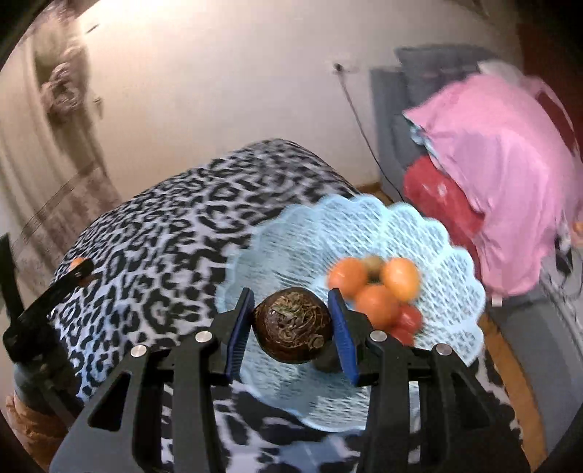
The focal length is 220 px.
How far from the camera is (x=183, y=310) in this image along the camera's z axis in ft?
0.779

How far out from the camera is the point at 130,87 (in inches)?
30.55

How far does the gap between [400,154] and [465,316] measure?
1.250 metres

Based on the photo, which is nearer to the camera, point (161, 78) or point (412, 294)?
point (412, 294)

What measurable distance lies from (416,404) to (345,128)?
1366 mm

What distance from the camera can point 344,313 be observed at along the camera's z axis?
0.092 m

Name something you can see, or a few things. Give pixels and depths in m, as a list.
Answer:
- pale blue basket (452, 277): 0.165 m

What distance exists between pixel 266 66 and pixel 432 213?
1143 mm

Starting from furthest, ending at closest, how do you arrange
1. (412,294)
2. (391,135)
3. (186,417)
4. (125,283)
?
1. (391,135)
2. (125,283)
3. (412,294)
4. (186,417)

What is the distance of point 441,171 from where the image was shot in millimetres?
879

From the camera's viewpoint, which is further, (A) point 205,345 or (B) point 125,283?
(B) point 125,283

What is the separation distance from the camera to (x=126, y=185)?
1111mm

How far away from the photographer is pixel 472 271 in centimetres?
14.4

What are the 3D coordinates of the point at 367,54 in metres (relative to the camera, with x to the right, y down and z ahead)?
(0.463, -1.085, 0.926)

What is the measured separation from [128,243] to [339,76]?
1.283m

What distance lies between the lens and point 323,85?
3.371 ft

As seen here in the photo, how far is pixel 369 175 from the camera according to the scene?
142.6cm

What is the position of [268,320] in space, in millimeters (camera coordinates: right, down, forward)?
(-10, 38, 101)
